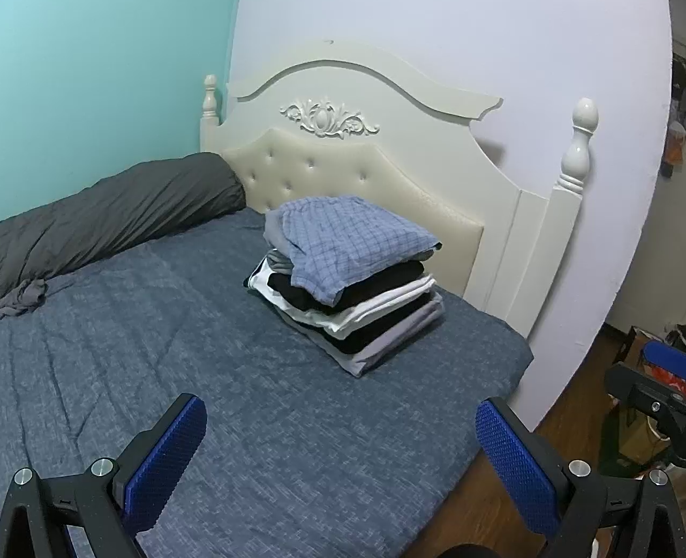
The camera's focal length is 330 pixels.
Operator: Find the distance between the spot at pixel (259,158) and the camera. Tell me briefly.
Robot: The camera sees the spot at pixel (259,158) at a depth of 1.111 m.
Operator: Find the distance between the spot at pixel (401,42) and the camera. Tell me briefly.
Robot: The camera sees the spot at pixel (401,42) at a depth of 0.750 m.
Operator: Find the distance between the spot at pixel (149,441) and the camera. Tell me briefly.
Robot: The camera sees the spot at pixel (149,441) at a depth of 0.084 m.
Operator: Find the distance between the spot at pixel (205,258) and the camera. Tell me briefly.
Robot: The camera sees the spot at pixel (205,258) at a depth of 0.939 m.
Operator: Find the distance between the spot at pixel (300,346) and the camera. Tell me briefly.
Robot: The camera sees the spot at pixel (300,346) at a depth of 0.653 m.
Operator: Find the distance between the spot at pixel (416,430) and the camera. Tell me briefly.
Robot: The camera sees the spot at pixel (416,430) at a depth of 0.490 m.
